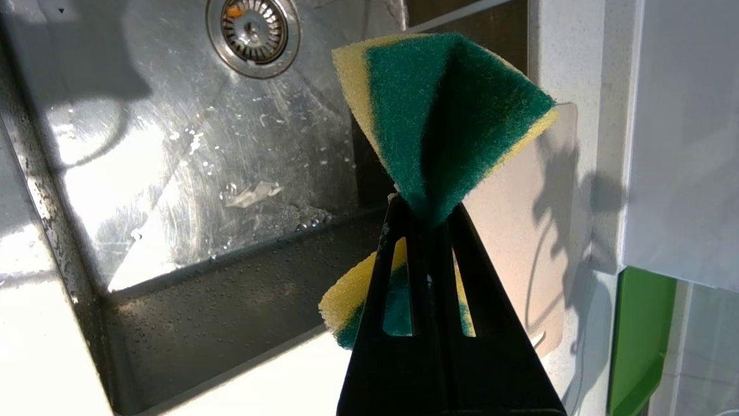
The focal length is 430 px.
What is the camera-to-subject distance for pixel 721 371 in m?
0.939

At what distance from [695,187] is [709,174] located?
0.024 meters

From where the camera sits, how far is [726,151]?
0.523 meters

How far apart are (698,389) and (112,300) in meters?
1.237

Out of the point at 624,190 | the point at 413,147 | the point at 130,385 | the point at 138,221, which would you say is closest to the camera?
the point at 413,147

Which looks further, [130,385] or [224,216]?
[224,216]

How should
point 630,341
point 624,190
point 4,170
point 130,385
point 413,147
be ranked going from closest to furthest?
point 413,147, point 4,170, point 130,385, point 624,190, point 630,341

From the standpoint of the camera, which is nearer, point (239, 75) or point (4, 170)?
point (4, 170)

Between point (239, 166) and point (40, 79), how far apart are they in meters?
0.202

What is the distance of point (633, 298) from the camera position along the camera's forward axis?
81.5cm

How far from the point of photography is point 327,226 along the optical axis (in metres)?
0.618

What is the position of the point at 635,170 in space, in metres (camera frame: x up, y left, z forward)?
(0.054, -0.388, 0.612)

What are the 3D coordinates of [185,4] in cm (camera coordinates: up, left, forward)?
(21.7, 19.7, 47.5)

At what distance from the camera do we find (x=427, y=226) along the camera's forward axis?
0.355ft

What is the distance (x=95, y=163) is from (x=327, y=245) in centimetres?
27.0

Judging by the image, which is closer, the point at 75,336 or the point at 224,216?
the point at 75,336

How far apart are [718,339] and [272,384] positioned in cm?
105.2

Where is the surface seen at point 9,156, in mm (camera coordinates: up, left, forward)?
(27, 191, 237)

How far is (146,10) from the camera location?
45.4 centimetres

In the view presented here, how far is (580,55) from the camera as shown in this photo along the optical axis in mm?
563

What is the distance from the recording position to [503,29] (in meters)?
0.536

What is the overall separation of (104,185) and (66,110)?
0.254ft

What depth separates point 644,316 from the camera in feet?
2.868
